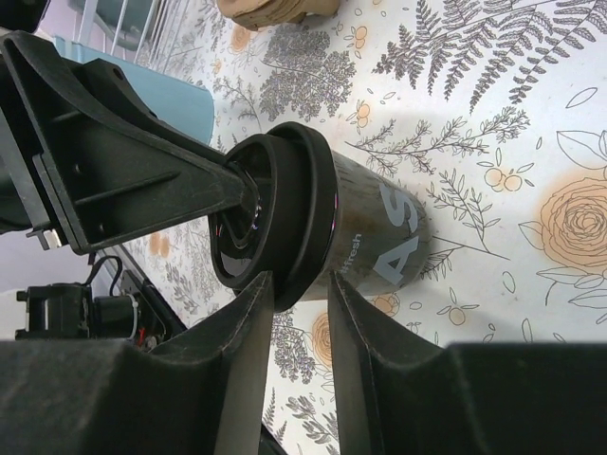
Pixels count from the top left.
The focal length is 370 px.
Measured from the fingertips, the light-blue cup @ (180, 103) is 0.331 m away.
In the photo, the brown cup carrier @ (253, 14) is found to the left of the gripper.
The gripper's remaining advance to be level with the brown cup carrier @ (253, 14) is 0.211 m.
